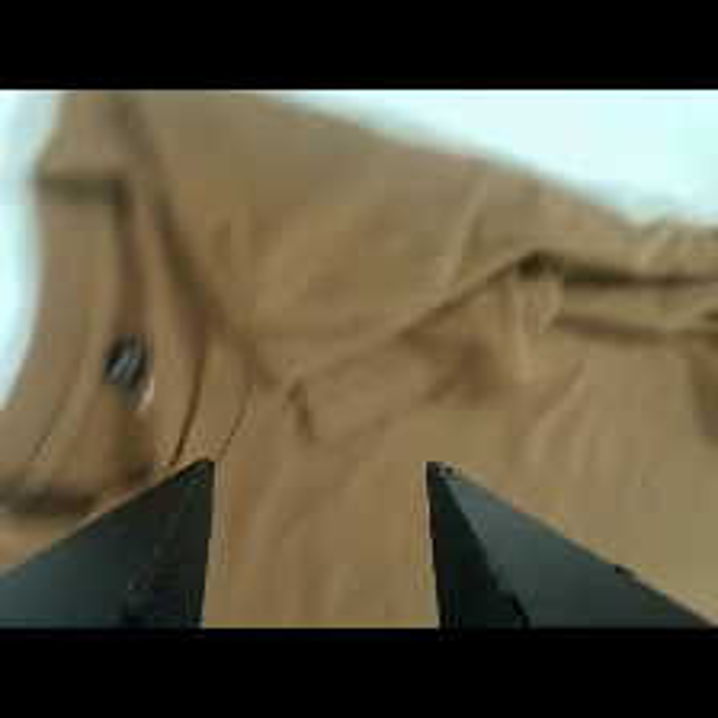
Query: How far away does the point at (x=104, y=344) sit from the point where this was shot? (Unit: centimetres) A rough figure will do.
Result: 31 centimeters
Query: Not the pixel distance, the real one: how far is the point at (x=100, y=177) from the point at (x=174, y=145)? (Unit: centimetres) A rough figure will do.
Result: 3 centimeters
Query: the point at (x=546, y=145) further from lens than the point at (x=72, y=459)
Result: Yes
Query: Find the distance between the point at (x=174, y=145) and the camera. (Unit: centimetres) A rough figure will do.
Result: 32 centimeters
